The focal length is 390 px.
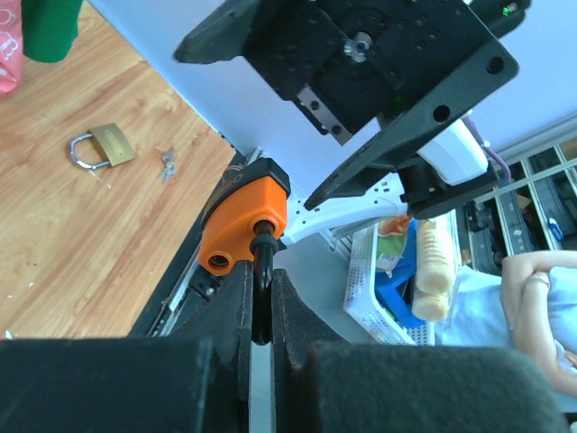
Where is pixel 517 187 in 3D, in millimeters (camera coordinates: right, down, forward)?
(2658, -340, 4693)

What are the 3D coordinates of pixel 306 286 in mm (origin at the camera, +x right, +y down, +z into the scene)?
(37, 152, 852)

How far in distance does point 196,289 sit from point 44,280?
233mm

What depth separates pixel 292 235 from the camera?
0.596 metres

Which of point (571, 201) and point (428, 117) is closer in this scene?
point (428, 117)

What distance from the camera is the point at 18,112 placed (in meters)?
0.519

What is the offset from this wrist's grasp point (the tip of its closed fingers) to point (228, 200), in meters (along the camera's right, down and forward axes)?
(-0.017, -0.027, 0.025)

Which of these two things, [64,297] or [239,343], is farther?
[64,297]

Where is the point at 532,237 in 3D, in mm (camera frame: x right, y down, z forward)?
(2606, 229, 4311)

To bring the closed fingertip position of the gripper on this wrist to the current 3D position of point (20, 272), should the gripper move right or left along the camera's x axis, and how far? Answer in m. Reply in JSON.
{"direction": "left", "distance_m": 0.314}

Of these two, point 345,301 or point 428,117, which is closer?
point 428,117

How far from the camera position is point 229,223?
158mm

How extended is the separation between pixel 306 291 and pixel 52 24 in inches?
25.36

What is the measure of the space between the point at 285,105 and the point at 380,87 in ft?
2.037

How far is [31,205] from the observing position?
0.486m

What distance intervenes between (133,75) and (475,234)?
179.38 inches

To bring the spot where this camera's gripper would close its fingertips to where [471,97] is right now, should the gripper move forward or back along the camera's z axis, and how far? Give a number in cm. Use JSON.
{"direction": "forward", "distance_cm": 4.5}

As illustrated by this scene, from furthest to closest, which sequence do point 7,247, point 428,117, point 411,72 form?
point 7,247, point 411,72, point 428,117

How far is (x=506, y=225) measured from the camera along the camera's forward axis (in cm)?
447.9

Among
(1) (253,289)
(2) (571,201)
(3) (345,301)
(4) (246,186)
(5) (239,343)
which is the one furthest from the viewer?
(2) (571,201)

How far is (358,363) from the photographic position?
0.033 metres

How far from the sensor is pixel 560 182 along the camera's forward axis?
454.0 centimetres

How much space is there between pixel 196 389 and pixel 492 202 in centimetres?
529.4

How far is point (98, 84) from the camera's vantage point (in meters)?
0.642

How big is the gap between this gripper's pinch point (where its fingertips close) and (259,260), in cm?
1.1

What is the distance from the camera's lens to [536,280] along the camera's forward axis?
1067mm

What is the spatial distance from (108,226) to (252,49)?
0.425 m
